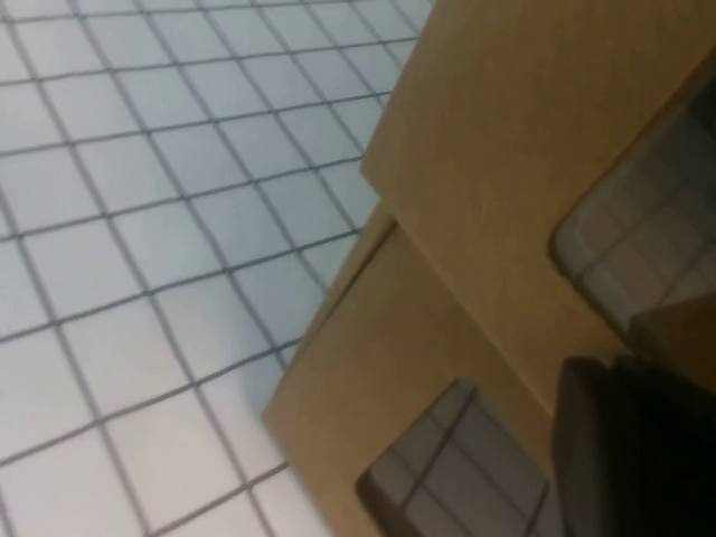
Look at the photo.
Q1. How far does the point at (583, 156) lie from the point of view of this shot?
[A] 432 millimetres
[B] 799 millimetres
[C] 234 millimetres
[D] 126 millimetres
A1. [D]

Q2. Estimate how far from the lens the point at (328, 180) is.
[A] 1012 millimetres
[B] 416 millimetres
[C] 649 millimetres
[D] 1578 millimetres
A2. [B]

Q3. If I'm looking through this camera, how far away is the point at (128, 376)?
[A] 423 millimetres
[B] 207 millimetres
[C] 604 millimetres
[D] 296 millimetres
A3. [D]

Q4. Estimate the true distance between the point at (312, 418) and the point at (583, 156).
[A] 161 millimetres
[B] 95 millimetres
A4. [A]

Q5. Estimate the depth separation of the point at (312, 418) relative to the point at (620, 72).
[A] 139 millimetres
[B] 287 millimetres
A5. [A]

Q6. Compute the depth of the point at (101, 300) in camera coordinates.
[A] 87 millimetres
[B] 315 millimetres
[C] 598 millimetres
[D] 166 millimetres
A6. [B]

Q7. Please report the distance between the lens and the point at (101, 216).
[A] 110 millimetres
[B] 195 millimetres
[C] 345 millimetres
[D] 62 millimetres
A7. [C]

